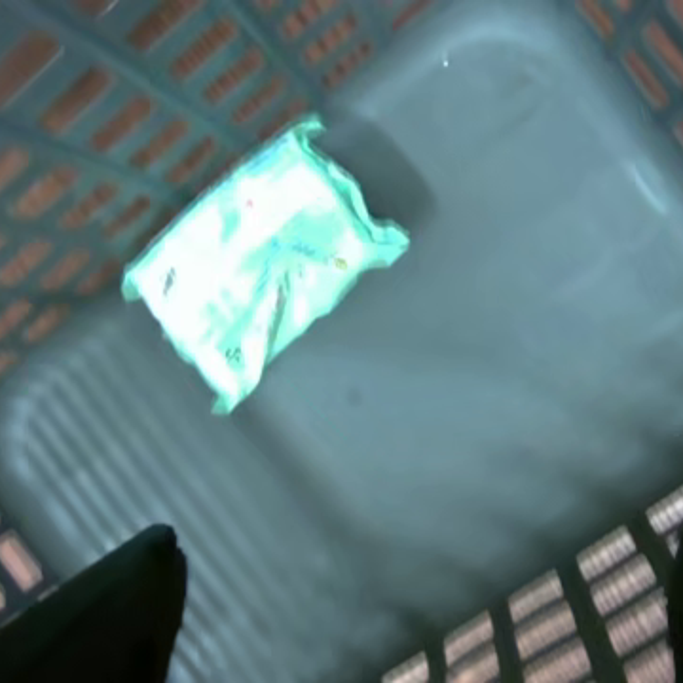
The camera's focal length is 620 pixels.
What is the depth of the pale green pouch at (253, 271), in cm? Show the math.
Real size ≈ 10.8 cm
Edges: (171, 341), (356, 186)
Apparent size = sqrt((356 - 171)^2 + (341 - 186)^2) = 241 px
Depth = focal length * real size / apparent size = 620 * 10.8 / 241 = 27.8 cm
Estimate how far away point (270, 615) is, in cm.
31.2
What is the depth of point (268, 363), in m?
0.285
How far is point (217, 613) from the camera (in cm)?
31.5
